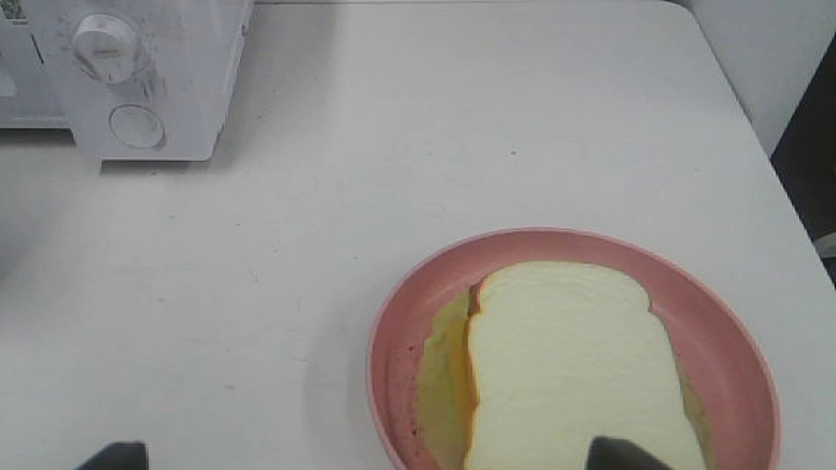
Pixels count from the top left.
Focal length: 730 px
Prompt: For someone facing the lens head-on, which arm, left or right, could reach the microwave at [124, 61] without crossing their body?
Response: right

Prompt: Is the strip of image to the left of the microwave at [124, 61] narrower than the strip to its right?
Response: yes

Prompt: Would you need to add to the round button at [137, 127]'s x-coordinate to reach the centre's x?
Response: yes

